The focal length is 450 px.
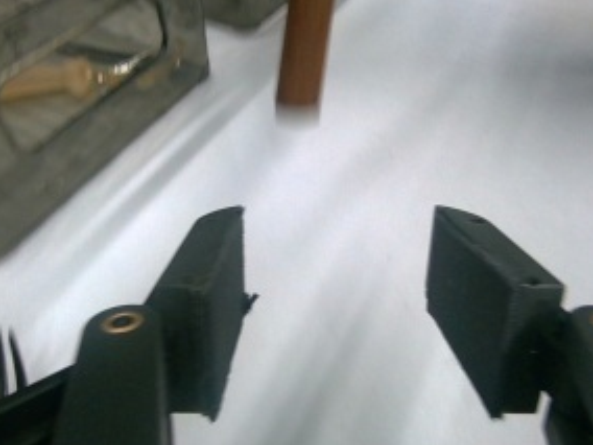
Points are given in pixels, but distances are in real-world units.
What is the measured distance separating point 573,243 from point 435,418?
0.333ft

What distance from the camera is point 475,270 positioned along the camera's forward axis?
0.080 meters

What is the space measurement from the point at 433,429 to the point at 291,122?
152 millimetres

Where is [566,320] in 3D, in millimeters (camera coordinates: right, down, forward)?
(40, 15, 67)

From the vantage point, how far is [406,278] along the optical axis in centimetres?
17.9

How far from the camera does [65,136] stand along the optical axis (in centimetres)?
17.7

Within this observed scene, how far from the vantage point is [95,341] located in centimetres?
6.4

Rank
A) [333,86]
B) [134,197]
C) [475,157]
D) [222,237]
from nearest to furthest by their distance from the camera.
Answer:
[222,237] < [134,197] < [475,157] < [333,86]

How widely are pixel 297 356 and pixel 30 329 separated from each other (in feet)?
0.311

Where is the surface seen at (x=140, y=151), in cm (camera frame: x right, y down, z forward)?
(-7.3, -3.4, 21.3)

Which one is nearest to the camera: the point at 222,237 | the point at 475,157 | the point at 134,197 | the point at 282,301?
the point at 222,237

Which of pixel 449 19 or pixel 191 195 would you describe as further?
pixel 449 19

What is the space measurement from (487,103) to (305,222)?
0.132 meters

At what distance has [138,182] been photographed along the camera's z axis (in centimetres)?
20.2

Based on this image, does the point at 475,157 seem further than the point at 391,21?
No

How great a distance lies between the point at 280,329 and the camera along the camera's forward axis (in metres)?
0.164

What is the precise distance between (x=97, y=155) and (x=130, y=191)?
0.021 meters

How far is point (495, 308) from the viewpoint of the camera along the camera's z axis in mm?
73

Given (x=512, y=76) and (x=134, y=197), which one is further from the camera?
(x=512, y=76)

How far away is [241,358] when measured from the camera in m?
0.157

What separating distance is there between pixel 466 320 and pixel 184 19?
0.193m

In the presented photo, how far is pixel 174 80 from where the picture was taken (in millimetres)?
224

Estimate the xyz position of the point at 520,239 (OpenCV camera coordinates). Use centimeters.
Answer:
(9.6, 0.7, 19.3)
